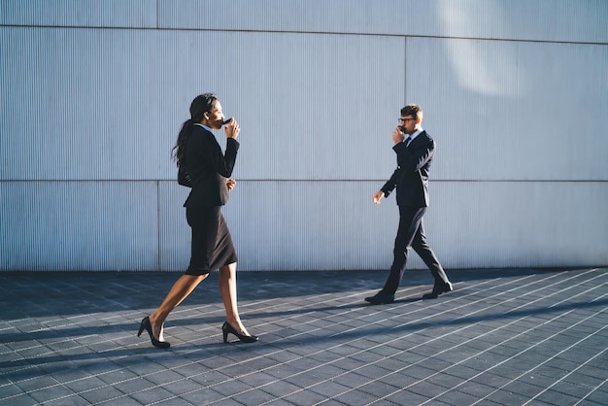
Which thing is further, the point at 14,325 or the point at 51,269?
the point at 51,269

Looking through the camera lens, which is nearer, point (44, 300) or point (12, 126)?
point (44, 300)

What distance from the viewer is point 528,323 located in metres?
5.14

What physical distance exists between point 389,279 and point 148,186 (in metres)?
3.58

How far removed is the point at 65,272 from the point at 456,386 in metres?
5.73

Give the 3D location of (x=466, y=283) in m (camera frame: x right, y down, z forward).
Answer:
(2.01, 0.99, 7.06)

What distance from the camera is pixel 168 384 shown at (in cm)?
361

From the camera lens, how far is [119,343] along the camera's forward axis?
4.48m

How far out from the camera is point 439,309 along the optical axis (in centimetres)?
567

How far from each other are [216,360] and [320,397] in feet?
3.27

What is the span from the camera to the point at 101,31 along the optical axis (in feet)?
24.7

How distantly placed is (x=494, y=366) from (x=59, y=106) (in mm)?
6231

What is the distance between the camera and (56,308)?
5.60 m

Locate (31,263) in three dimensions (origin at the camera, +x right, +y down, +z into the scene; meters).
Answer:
(-3.60, 0.80, 7.58)

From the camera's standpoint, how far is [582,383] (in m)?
3.69

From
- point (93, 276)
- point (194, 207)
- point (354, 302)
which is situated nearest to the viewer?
point (194, 207)

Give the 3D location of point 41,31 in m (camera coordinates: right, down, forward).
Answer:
(-3.43, -2.24, 7.48)

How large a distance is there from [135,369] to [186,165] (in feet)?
4.94

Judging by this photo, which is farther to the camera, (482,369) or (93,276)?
(93,276)

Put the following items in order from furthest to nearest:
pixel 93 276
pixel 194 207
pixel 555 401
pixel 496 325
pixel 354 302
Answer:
1. pixel 93 276
2. pixel 354 302
3. pixel 496 325
4. pixel 194 207
5. pixel 555 401

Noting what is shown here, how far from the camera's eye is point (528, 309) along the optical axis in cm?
571

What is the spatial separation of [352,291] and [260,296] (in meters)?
1.06

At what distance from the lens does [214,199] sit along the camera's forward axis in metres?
4.28
